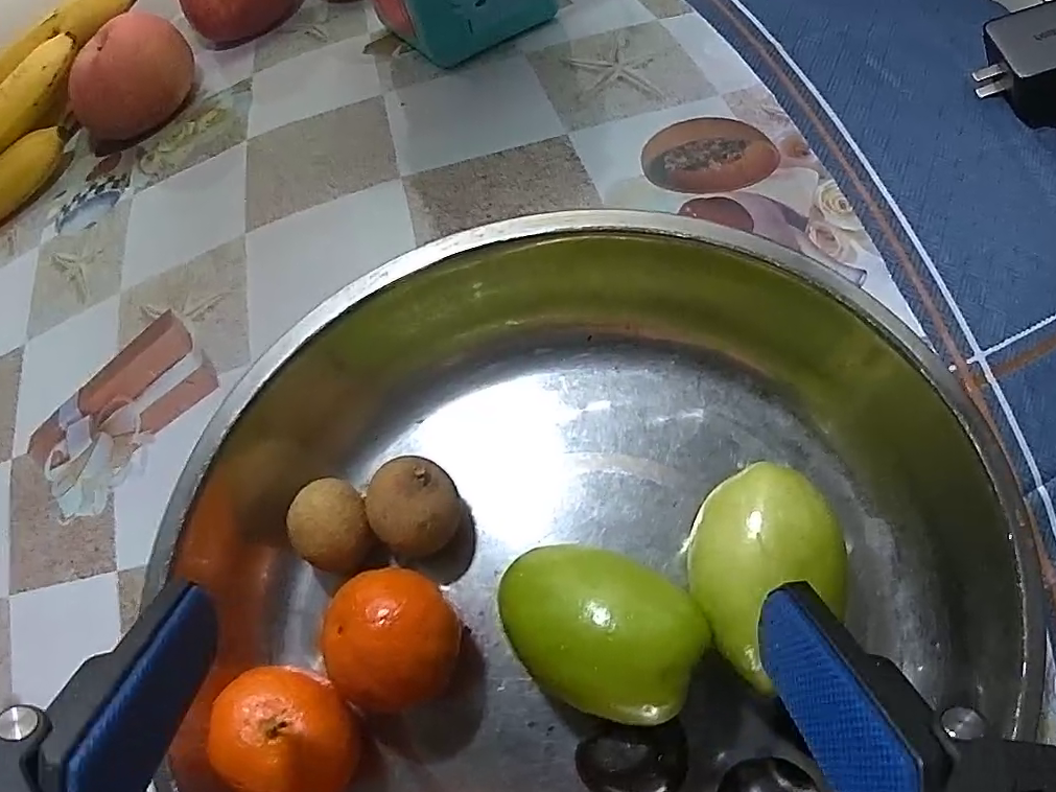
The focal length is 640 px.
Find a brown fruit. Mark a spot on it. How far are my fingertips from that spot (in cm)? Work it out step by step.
Where the fingertips would meet: pixel (488, 580), depth: about 12.9 cm
Brown fruit: pixel (414, 507), depth: about 16.1 cm
Forward = object depth - fingertip depth = 16.1 - 12.9 = 3.2 cm
Right of the fingertips: about -1.9 cm
Down from the fingertips: about -1.0 cm
Total distance = sqrt(forward^2 + right^2 + down^2) = sqrt(3.2^2 + (-1.9)^2 + (-1.0)^2) = 3.9 cm
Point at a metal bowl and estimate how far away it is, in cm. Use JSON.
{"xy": [588, 366], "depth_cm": 18.7}
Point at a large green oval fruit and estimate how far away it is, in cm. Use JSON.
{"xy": [605, 634], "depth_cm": 12.5}
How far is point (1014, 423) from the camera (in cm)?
15.3
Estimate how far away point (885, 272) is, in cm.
18.2
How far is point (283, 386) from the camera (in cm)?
17.5
